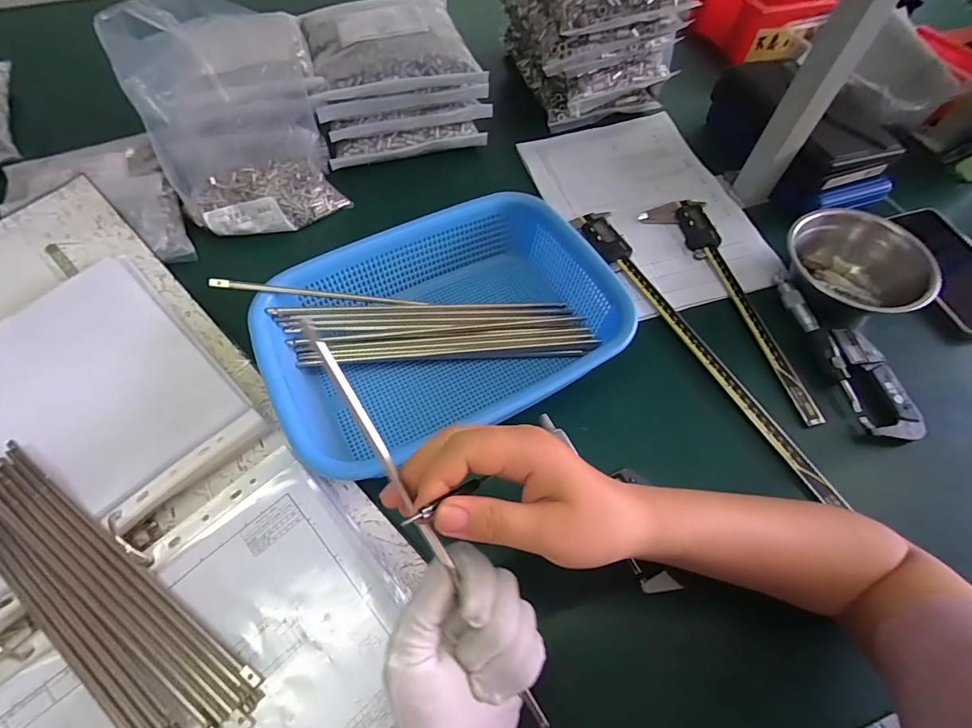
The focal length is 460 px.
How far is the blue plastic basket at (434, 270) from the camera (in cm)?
41.9
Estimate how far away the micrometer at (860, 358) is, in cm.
43.2
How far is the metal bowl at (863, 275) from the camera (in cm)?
45.2
